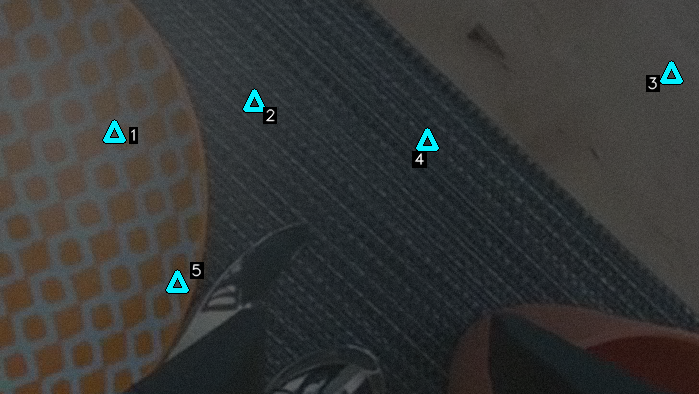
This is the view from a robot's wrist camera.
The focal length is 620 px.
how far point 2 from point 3 That's roughly 6.7 in.
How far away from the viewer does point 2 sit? About 10.0 in from the camera.
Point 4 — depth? The camera is 10.1 in from point 4.
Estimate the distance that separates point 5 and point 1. Just about 2.6 in.
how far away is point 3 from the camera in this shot 10.4 in, roughly.
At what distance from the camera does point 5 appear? I'd estimate 9.1 in.
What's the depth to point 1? 9.5 in, roughly.
